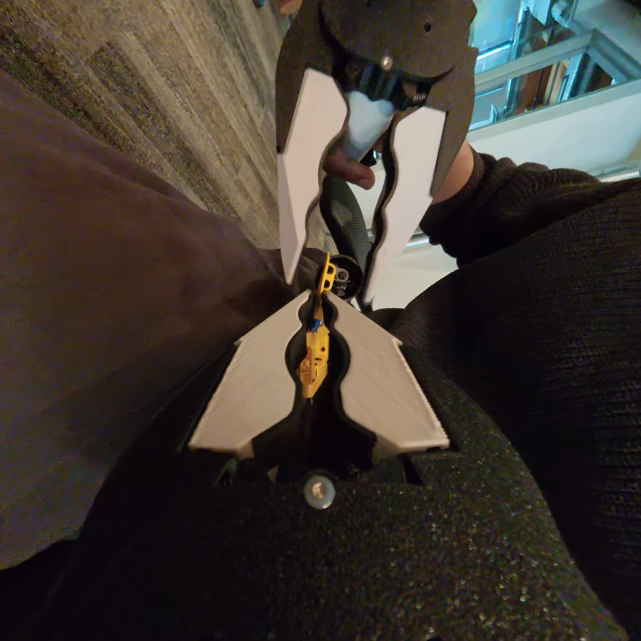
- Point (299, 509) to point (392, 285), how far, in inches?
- ~106.4 in
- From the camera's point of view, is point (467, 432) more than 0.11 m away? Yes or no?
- No
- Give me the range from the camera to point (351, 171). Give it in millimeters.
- ~179 mm
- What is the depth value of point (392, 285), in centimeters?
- ~263.2 cm
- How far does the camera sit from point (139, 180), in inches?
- ~5.4 in
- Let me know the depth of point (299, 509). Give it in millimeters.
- ~49 mm
